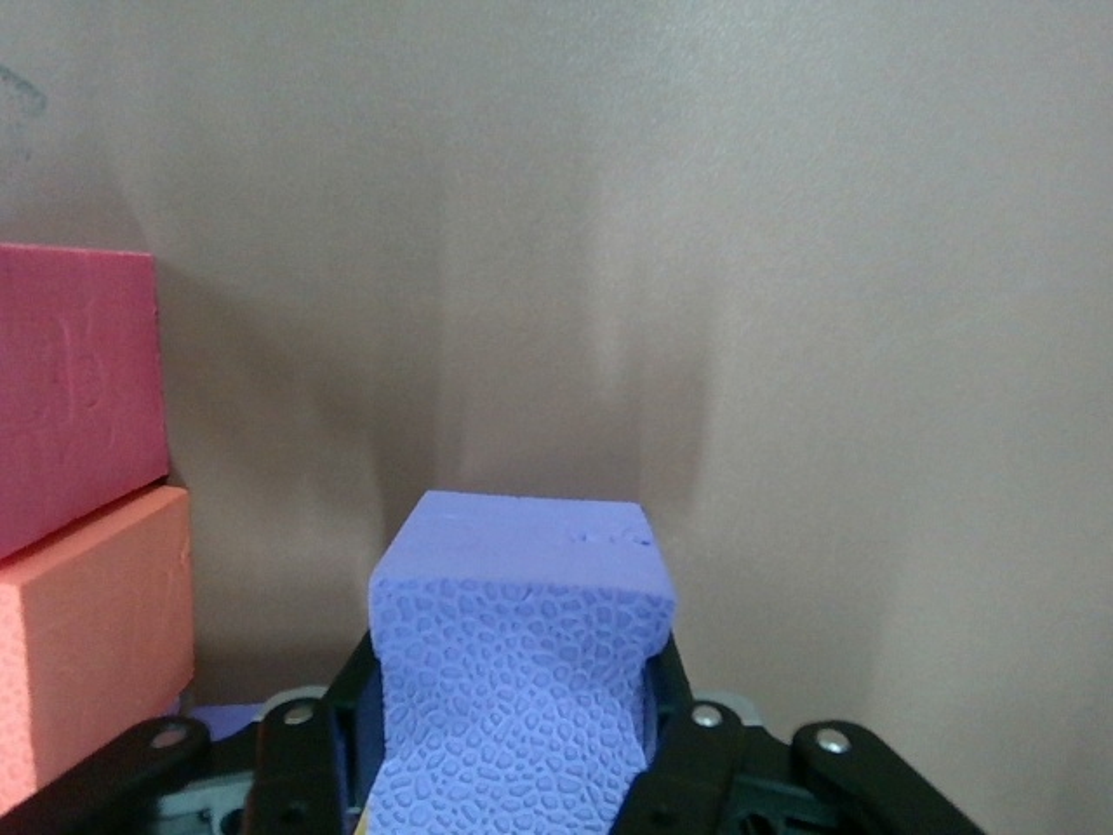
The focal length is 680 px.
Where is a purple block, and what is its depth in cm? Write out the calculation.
Location: (524, 609)
Edges: (381, 662), (643, 664)
Size in the image = sqrt((643 - 381)**2 + (664 - 662)**2) = 262 px
Physical size ~ 5.3 cm
Depth = focal length * physical size / size in the image = 680 * 5.3 / 262 = 13.8 cm
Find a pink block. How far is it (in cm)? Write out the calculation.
Location: (82, 430)
Edges: (84, 251), (84, 514)
Size in the image = 514 - 251 = 263 px
Physical size ~ 5.8 cm
Depth = focal length * physical size / size in the image = 680 * 5.8 / 263 = 15.0 cm
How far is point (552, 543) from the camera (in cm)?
15.3
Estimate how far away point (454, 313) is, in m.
0.175
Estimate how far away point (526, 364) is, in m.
0.178
